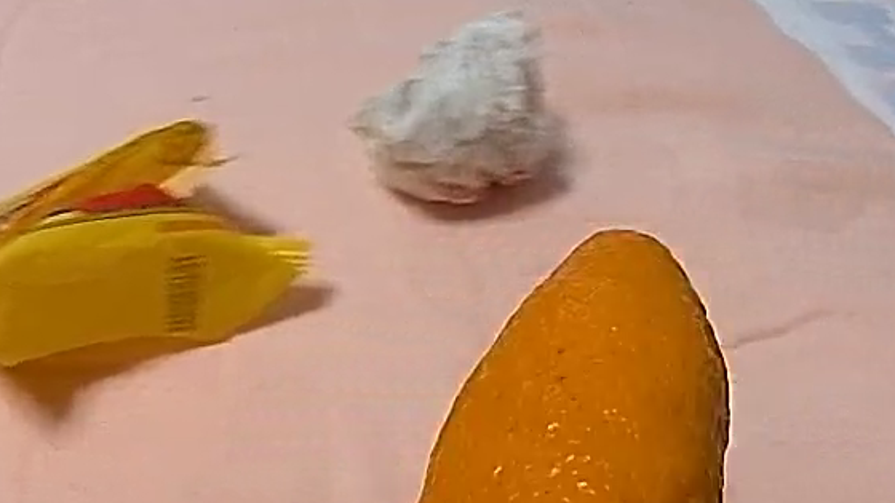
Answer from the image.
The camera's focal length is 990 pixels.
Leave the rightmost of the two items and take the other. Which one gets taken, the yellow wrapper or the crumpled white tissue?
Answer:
The yellow wrapper
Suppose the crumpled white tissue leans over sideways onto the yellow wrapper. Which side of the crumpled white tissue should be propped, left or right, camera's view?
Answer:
Left
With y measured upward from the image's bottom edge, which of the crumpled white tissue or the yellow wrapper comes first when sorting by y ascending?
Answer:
The yellow wrapper
